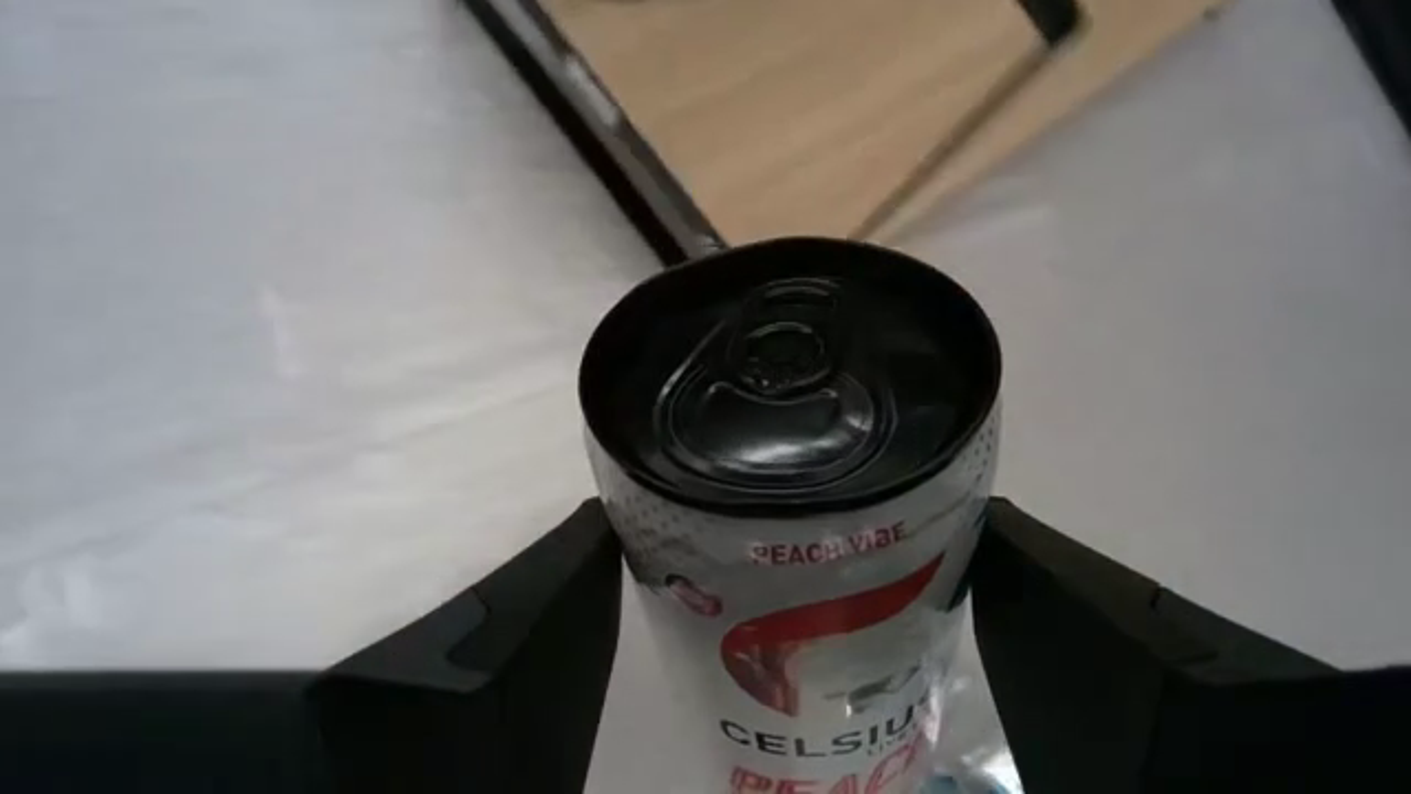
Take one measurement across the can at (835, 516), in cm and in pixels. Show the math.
Real size ≈ 4.8 cm
Edges: (609, 516), (982, 516)
Apparent size = 982 − 609 = 373 px
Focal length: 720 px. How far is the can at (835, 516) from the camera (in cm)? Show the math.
Depth = focal length × real size ÷ apparent size = 720 × 4.8 ÷ 373 = 9.3 cm
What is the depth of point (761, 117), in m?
0.264
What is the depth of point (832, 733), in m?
0.101
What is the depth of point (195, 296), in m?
0.232
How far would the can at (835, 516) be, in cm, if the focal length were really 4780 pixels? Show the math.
Depth = focal length × real size ÷ apparent size = 4780 × 4.8 ÷ 373 = 61.5 cm
